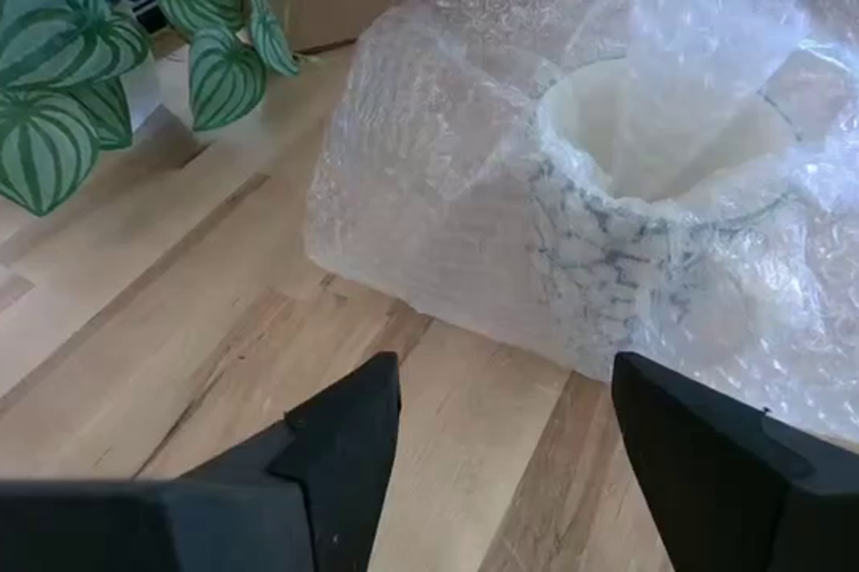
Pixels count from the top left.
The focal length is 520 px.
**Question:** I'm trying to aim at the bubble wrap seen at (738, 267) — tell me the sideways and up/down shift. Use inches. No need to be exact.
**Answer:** 3 inches to the right, 0 inches up

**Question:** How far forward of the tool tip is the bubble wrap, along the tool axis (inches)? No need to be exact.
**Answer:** ~2 inches

